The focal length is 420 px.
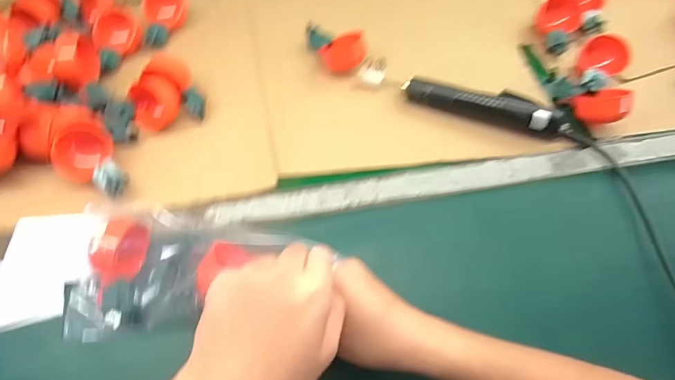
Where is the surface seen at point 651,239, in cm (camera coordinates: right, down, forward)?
(34.2, 5.3, 49.9)

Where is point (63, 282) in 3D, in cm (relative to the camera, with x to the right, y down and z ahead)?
(-28.6, 9.7, 41.3)

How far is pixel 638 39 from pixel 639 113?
257mm

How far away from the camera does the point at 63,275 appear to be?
413 mm

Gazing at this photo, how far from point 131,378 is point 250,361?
202mm

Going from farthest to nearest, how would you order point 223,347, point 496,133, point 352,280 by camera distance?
point 496,133 → point 352,280 → point 223,347

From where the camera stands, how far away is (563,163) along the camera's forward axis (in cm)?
55.8

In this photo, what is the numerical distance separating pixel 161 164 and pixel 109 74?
7.44 inches

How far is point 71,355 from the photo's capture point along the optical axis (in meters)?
0.39

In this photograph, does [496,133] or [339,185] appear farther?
[496,133]

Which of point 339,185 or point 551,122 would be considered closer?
point 339,185

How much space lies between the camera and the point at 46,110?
452mm

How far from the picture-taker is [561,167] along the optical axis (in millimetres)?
557

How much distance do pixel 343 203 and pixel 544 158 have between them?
265 millimetres

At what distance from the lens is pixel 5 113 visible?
16.48 inches

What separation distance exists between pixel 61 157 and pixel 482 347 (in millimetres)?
472

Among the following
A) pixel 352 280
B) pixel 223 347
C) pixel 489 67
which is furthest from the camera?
pixel 489 67

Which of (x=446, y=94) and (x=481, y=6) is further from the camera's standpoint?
(x=481, y=6)

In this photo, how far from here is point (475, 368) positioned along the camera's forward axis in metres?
0.33

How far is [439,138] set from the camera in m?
0.55

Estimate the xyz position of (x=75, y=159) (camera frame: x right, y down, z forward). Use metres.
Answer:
(-0.311, -0.036, 0.464)

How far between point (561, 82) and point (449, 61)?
0.547 feet

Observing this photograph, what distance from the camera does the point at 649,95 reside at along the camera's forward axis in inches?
27.60
